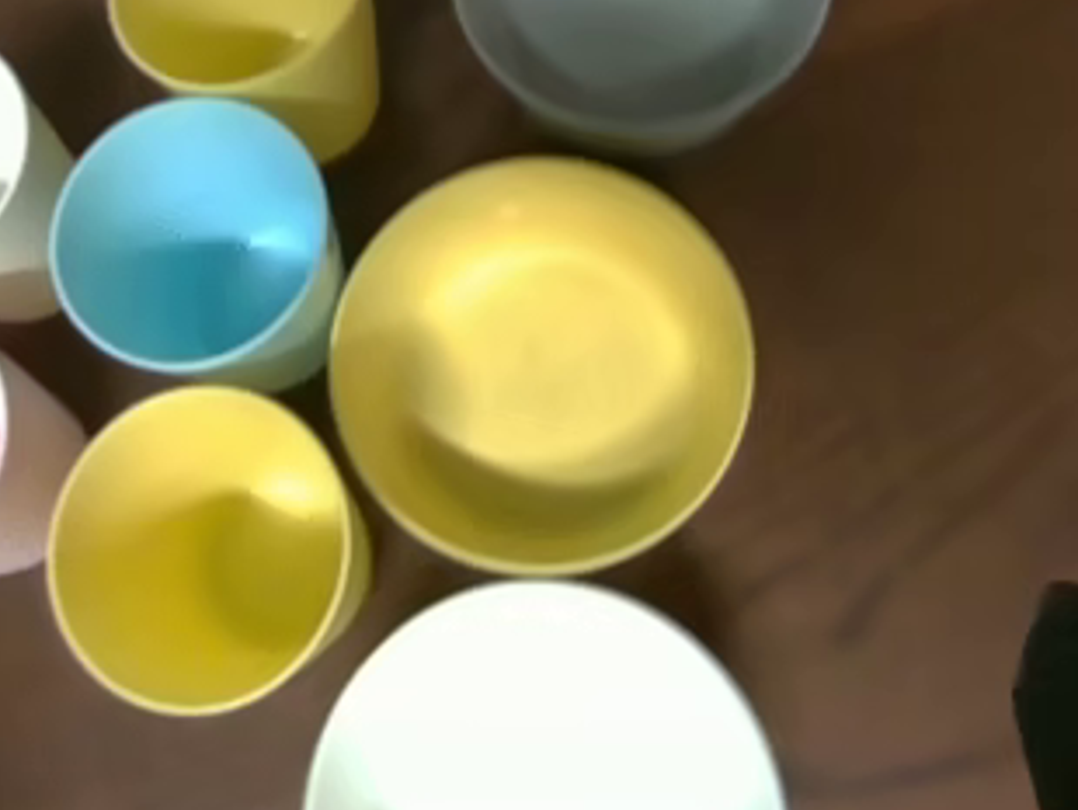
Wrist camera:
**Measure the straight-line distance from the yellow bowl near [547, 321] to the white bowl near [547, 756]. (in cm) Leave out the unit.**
13.0

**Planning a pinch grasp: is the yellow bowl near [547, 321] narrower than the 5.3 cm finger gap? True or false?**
false

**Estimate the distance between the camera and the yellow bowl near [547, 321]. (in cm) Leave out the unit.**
36.6

